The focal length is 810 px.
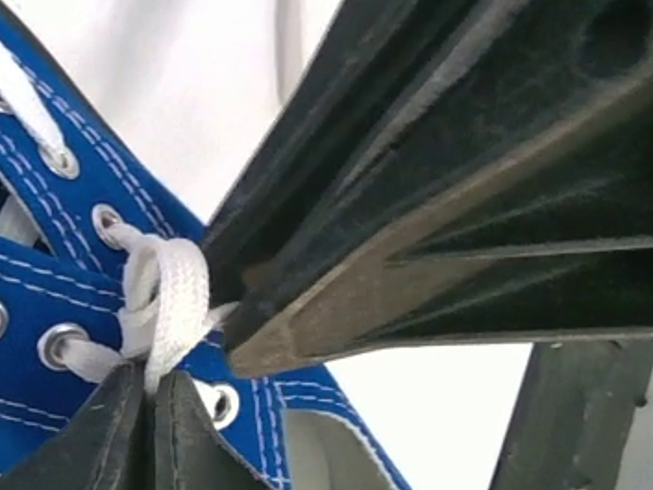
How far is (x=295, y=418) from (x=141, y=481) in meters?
0.082

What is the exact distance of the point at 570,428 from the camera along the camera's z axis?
1.421 feet

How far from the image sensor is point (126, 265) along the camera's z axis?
142 millimetres

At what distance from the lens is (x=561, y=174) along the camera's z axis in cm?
12.5

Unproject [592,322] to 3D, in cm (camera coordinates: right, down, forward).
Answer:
(4.3, 1.3, 14.3)

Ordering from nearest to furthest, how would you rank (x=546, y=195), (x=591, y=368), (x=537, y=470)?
(x=546, y=195) < (x=537, y=470) < (x=591, y=368)

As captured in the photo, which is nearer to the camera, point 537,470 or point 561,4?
point 561,4

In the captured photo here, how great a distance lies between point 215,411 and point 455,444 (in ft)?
0.673

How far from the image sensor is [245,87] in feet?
0.806

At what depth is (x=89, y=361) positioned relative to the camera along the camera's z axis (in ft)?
0.456

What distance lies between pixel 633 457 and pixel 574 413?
95 millimetres

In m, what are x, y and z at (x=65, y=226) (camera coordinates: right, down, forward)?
(-0.048, -0.004, 0.144)

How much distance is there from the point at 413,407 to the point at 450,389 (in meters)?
0.027

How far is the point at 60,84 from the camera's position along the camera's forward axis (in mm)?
158

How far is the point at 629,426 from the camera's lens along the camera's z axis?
494 mm

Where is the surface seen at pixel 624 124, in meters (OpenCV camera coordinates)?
(0.041, -0.017, 0.122)

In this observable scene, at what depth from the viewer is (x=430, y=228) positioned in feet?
0.398

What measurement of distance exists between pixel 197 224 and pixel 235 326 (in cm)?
5.0

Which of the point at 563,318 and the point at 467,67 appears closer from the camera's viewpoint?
the point at 467,67

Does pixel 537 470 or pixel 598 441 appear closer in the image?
pixel 537 470

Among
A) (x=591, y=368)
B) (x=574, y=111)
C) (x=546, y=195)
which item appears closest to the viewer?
(x=574, y=111)

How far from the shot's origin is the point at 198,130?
9.12 inches

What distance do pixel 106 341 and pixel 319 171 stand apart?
0.159ft
